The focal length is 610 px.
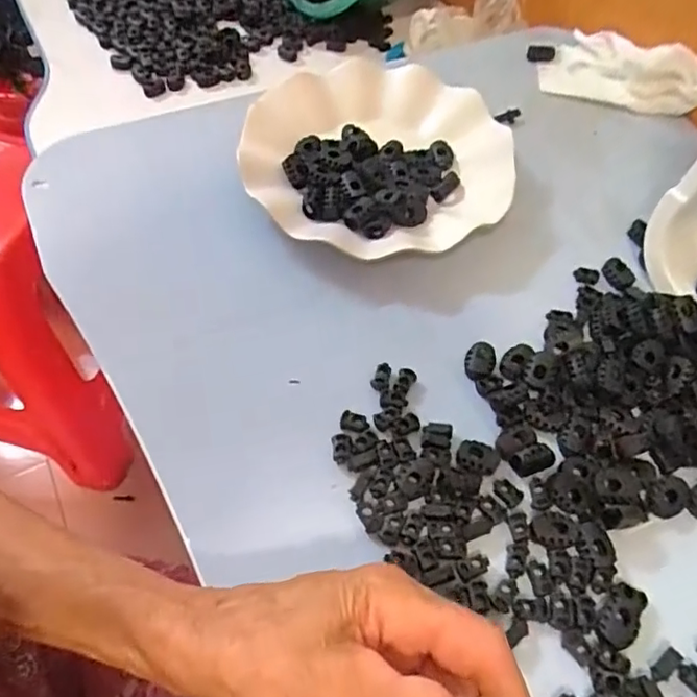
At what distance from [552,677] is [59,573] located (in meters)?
0.21

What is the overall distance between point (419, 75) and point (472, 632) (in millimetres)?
367

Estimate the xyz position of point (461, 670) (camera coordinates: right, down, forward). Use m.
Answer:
(0.041, 0.118, 0.223)

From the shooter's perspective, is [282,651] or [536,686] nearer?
[282,651]

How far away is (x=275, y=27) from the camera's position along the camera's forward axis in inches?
24.96

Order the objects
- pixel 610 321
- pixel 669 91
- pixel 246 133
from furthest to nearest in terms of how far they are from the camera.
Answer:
pixel 669 91 > pixel 246 133 > pixel 610 321

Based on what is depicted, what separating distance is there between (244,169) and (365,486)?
223 mm

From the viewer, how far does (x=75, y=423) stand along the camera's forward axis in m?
0.93

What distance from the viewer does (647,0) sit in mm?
549

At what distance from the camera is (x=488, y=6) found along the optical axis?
528mm

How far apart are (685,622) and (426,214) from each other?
0.26 metres

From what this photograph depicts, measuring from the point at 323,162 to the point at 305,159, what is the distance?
0.01 metres

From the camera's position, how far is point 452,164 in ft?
1.37

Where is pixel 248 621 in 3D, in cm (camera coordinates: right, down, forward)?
(-3.5, 9.7, 21.6)

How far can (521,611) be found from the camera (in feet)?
0.90

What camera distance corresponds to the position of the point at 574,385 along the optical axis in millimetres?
331

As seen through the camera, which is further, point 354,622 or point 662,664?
point 662,664

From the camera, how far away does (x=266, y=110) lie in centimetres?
43.0

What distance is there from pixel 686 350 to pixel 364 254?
19.0cm

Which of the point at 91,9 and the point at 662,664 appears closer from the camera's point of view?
the point at 662,664

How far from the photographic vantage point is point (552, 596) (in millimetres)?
279

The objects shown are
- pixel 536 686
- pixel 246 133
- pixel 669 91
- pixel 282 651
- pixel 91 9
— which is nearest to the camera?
pixel 282 651

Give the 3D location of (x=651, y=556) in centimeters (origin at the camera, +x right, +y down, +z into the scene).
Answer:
(14.6, 10.0, 29.2)
